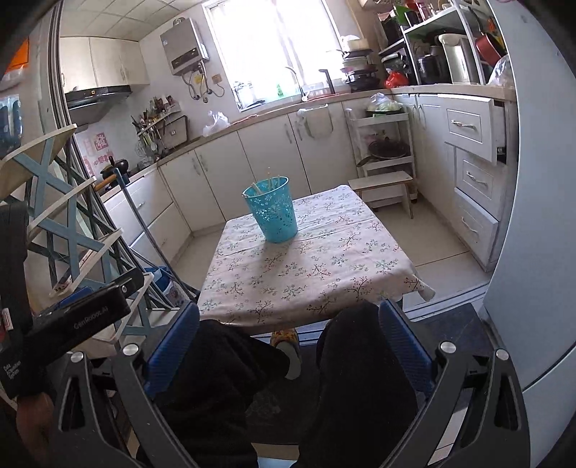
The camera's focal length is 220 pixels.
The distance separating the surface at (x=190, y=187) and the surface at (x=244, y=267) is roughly 1.38 metres.
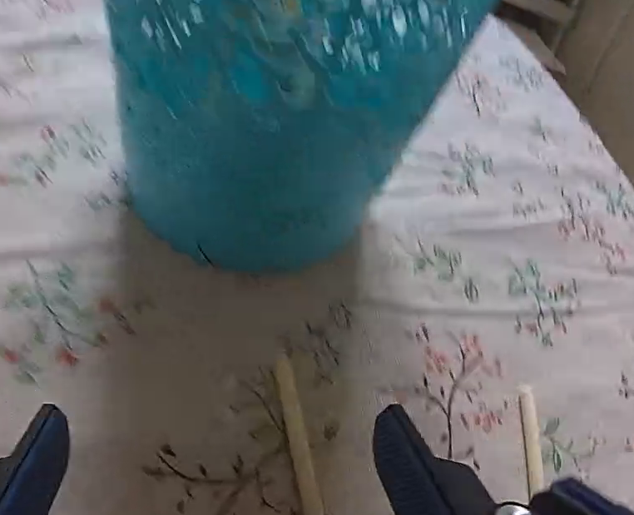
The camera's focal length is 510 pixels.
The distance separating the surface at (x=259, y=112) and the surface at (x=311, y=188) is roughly 0.03 metres.
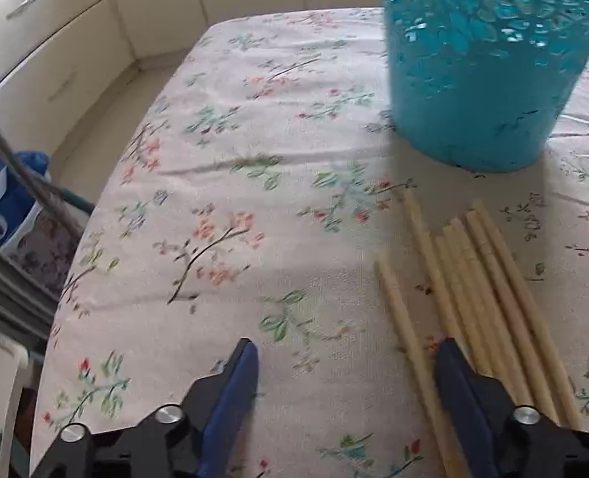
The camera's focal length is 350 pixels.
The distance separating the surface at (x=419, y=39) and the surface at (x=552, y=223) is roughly 0.11 metres.
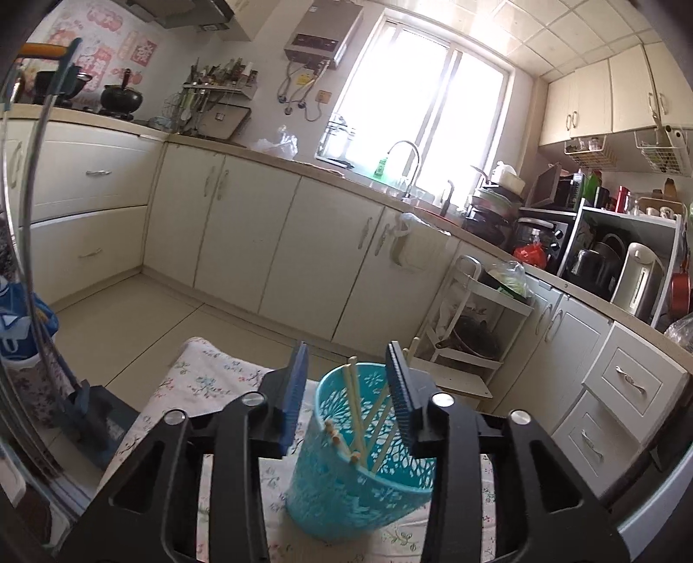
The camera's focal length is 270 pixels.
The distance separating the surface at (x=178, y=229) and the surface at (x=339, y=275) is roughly 0.83 metres.
